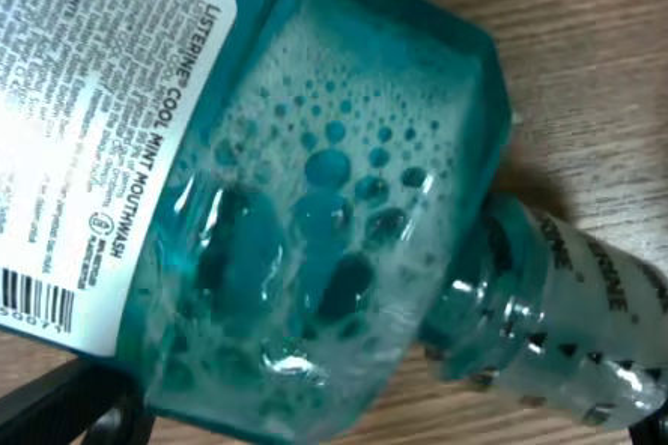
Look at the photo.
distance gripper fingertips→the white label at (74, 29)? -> 7.5 cm from the fingertips.
